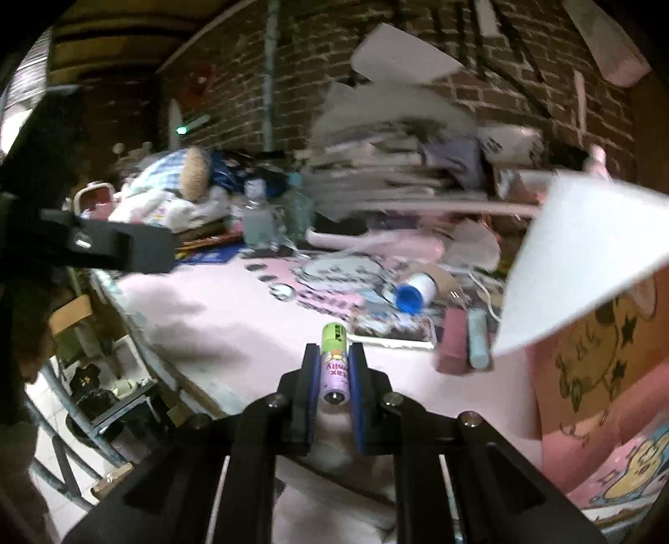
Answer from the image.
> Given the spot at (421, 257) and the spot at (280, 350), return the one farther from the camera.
the spot at (421, 257)
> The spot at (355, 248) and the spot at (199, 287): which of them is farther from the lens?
the spot at (355, 248)
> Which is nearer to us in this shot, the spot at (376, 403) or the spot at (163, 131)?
the spot at (376, 403)
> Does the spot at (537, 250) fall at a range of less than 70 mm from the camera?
nope
